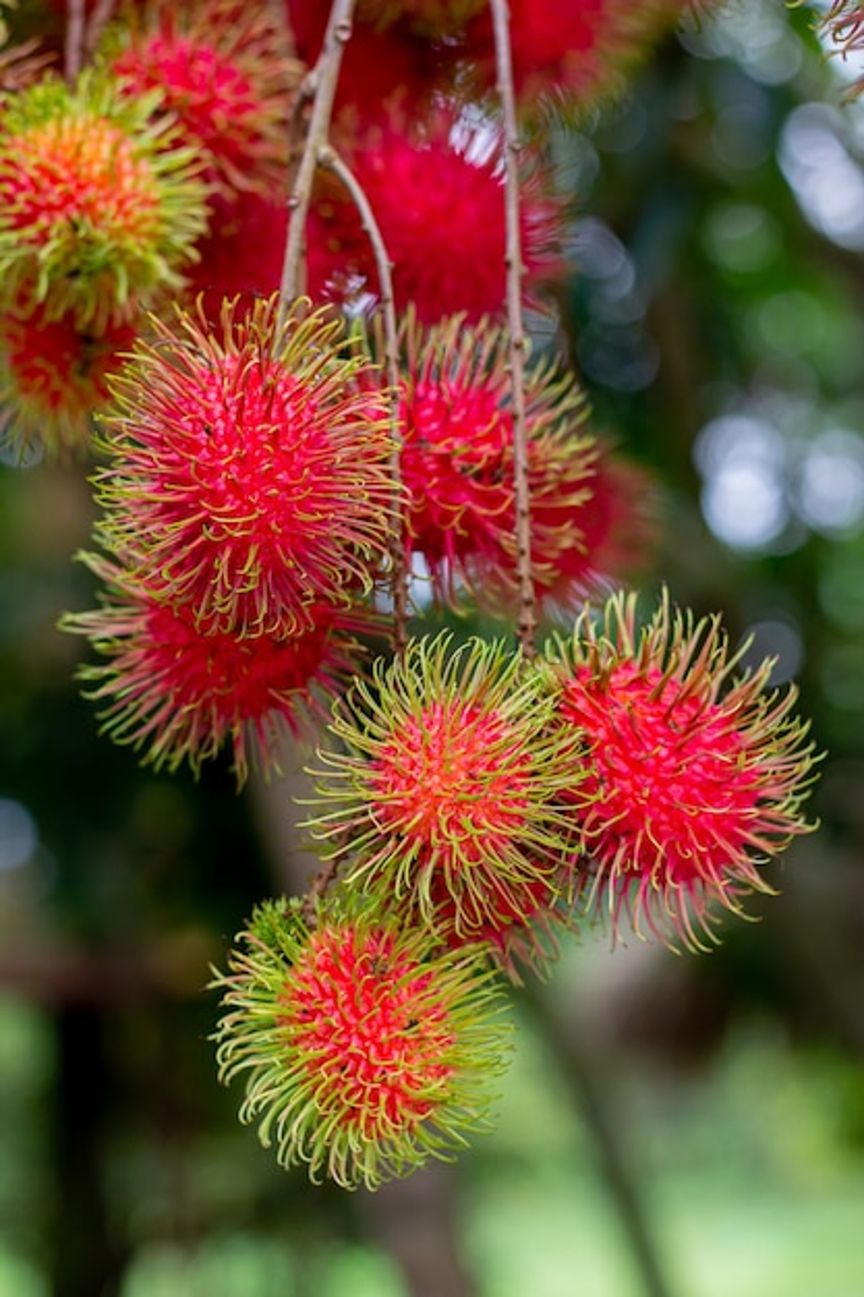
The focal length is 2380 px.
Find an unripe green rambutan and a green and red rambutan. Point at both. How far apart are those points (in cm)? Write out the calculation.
Unripe green rambutan: pixel (450, 788), depth ≈ 41.0 cm
Green and red rambutan: pixel (676, 767), depth ≈ 42.6 cm
Offset across the image ≈ 4.1 cm
Depth offset = 42.6 − 41.0 = 1.6 cm
Distance = √(offset across the image² + depth offset²) = √(4.1² + 1.6²) = 4.4 cm
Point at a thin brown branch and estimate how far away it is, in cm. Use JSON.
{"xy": [394, 382], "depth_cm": 43.1}
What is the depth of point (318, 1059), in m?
0.420
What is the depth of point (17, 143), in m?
0.478
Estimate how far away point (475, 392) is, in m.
0.474
